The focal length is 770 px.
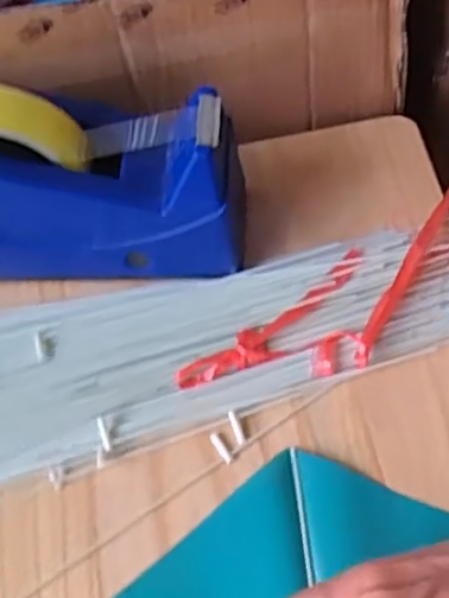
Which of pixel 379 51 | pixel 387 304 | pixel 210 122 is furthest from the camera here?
pixel 379 51

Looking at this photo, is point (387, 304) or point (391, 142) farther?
point (391, 142)

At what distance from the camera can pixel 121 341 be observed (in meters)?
0.424

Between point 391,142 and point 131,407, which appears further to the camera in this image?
point 391,142

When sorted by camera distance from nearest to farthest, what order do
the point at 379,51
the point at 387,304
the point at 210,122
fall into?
the point at 210,122, the point at 387,304, the point at 379,51

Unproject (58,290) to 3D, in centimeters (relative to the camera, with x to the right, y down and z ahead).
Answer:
(-9.5, -0.5, 45.0)

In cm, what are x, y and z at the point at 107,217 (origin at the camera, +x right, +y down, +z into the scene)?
(-6.0, -4.2, 39.9)

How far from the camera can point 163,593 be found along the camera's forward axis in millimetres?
366

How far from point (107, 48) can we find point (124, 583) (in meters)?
0.287

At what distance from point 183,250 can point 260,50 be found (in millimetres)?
130

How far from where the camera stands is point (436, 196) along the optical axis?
488 millimetres

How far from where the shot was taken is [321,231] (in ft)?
1.591

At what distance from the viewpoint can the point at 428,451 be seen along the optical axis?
1.276 feet

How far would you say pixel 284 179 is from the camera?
485mm

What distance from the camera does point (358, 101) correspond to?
49.1 centimetres

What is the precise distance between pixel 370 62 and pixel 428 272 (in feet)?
0.460

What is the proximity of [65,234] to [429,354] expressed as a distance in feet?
0.666

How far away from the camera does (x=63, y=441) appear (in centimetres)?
40.1

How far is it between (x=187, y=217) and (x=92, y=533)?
164mm

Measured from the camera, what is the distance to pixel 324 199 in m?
0.486

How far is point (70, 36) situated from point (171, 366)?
0.190m

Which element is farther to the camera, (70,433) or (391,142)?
(391,142)

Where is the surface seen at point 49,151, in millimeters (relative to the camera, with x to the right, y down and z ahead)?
(-86, -73, 387)
